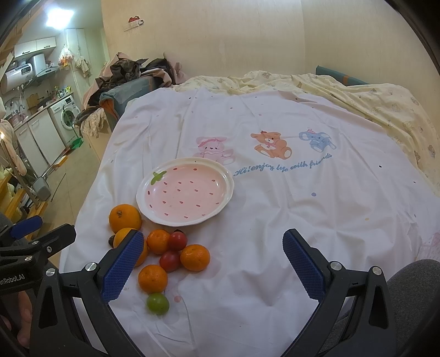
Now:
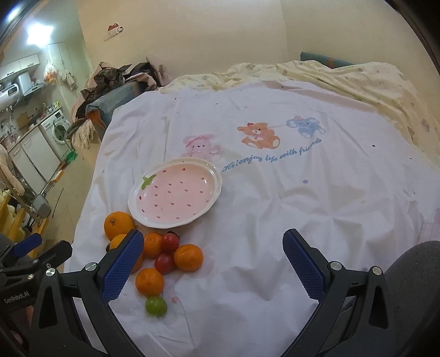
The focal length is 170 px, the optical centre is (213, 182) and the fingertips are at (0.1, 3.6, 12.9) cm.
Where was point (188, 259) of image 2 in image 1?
[196, 259]
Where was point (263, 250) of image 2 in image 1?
[270, 256]
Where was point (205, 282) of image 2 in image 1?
[211, 284]
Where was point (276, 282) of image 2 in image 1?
[280, 288]
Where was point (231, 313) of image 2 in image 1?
[234, 316]
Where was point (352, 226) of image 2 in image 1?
[355, 241]
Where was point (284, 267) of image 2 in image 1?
[289, 274]
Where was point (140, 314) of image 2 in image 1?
[140, 310]
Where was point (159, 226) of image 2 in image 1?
[166, 224]
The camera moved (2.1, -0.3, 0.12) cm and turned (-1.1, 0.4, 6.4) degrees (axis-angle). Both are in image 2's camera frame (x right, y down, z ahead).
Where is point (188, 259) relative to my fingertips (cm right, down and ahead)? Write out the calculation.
Match in image 1: (196, 259)
Lens distortion: too large to triangulate
Depth ≈ 21.9 cm
Right of the camera ≈ -3.5 cm
Down from the camera ≈ 10.8 cm
From the fingertips = (right, down, depth) - fingertips = (-3.5, 10.8, 21.9) - (0.1, 3.6, 12.9) = (-3.6, 7.2, 9.0) cm
Between the fingers? no
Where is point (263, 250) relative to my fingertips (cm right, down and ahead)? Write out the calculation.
Match in image 1: (270, 256)
Lens distortion: too large to triangulate
Depth ≈ 21.9 cm
Right of the camera ≈ 7.0 cm
Down from the camera ≈ 9.6 cm
From the fingertips = (right, down, depth) - fingertips = (7.0, 9.6, 21.9) - (0.1, 3.6, 12.9) = (6.9, 6.0, 9.0) cm
Between the fingers? no
